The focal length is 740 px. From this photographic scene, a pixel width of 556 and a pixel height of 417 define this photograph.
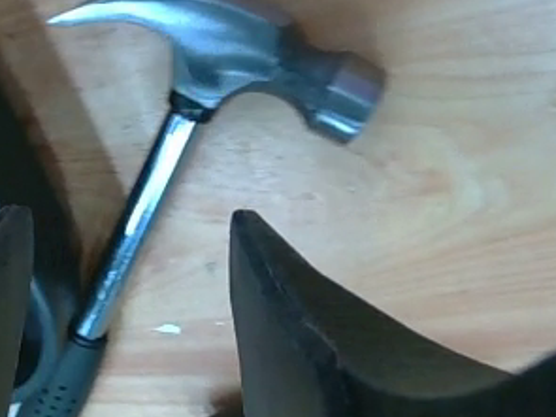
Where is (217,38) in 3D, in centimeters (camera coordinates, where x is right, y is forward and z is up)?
(-1.3, 15.7, 3.7)

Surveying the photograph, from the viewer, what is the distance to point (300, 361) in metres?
0.083

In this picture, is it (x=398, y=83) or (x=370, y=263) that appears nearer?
(x=398, y=83)

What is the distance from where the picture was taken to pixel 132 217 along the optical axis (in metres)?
0.190

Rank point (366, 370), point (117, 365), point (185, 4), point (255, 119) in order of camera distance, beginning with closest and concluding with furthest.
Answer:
1. point (366, 370)
2. point (185, 4)
3. point (255, 119)
4. point (117, 365)

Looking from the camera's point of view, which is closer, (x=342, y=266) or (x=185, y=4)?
(x=185, y=4)

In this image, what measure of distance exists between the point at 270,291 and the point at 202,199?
0.092 m

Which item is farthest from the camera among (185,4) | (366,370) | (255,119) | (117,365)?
(117,365)

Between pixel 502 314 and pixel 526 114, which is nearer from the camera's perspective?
pixel 526 114

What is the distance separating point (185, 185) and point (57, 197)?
0.124ft

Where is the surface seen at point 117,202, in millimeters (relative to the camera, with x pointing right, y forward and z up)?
(-44, 199, 1)

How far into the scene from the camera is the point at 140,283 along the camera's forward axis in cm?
21.0

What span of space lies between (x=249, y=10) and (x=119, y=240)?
7.4cm

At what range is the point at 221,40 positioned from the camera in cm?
15.7

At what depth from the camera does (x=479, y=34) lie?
6.47 inches

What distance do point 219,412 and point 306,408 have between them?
0.153 meters

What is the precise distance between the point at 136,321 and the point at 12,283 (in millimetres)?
93

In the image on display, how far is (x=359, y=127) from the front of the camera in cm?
16.2

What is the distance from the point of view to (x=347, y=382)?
0.070 m

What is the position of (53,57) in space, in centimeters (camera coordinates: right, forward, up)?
(-5.8, 18.2, 3.9)

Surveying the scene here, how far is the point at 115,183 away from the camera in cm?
19.6

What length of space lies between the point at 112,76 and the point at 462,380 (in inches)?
5.23

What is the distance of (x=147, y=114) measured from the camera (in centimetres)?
18.5
